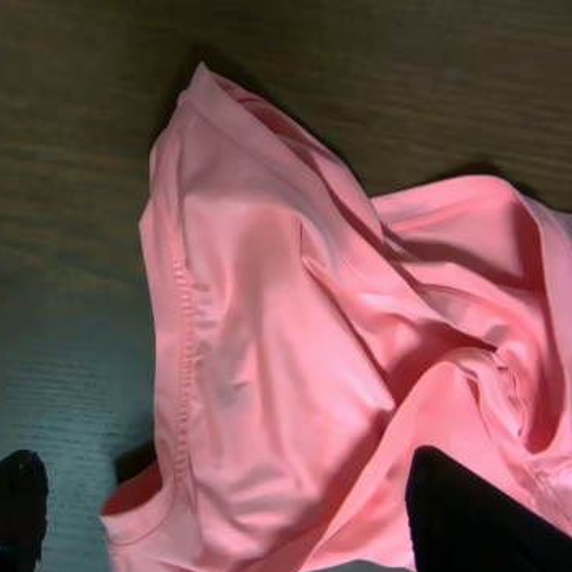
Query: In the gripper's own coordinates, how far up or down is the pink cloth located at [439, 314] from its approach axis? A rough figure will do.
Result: down: 0.06 m
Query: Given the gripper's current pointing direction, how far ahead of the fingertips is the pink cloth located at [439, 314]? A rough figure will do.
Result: roughly 0.16 m
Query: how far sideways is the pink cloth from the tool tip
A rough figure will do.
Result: right: 0.11 m
